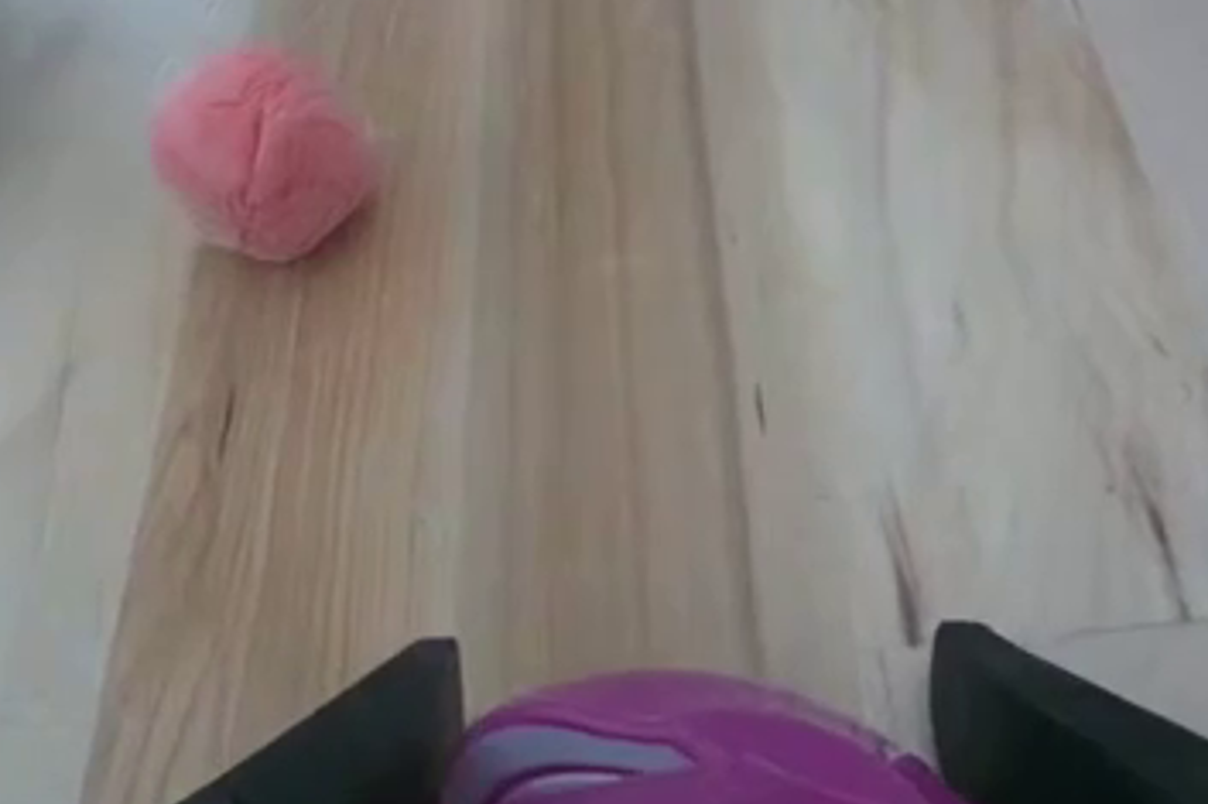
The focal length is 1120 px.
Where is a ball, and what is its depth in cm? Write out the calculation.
Pixel: (265, 159)
Opposite edges: (188, 75), (328, 230)
Size in the image = sqrt((328 - 188)**2 + (230 - 75)**2) = 209 px
Physical size ~ 2.7 cm
Depth = focal length * physical size / size in the image = 1120 * 2.7 / 209 = 14.5 cm
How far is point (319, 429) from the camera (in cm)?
13.2
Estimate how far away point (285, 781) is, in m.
0.074
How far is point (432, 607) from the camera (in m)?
0.118
